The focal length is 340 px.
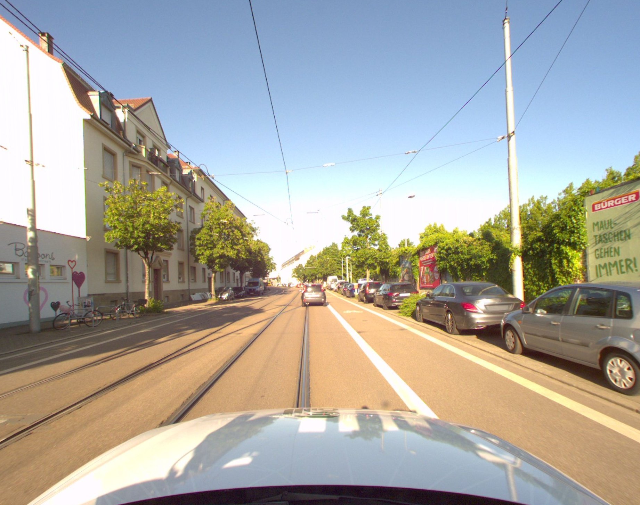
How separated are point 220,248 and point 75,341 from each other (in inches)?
861

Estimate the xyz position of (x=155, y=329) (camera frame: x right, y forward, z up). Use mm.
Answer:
(-6135, 12067, -2839)

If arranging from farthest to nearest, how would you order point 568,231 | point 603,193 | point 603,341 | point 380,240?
point 380,240
point 568,231
point 603,193
point 603,341

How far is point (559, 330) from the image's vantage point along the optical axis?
562 cm

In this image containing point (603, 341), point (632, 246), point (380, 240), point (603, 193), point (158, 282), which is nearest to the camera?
point (603, 341)

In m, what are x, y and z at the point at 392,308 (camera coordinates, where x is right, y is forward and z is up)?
(3.84, 18.13, -3.03)

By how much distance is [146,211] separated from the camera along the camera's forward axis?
1756 centimetres

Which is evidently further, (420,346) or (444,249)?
(444,249)

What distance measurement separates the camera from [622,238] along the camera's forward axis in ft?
28.6

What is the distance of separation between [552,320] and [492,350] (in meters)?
1.63

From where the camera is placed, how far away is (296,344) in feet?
27.4

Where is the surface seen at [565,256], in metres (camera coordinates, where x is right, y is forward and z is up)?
(7.13, 10.21, -0.16)

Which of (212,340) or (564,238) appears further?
(564,238)

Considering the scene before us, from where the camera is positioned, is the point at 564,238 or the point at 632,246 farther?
the point at 564,238

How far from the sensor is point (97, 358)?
7.19 meters

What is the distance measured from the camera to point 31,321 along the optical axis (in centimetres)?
1394

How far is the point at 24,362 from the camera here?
7.19 metres

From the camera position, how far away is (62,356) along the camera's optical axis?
25.0ft

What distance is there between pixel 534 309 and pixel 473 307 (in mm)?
2176

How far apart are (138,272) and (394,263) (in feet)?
66.3

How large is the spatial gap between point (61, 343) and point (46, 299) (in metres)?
6.86

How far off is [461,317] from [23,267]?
56.2ft

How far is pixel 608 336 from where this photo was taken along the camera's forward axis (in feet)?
15.5
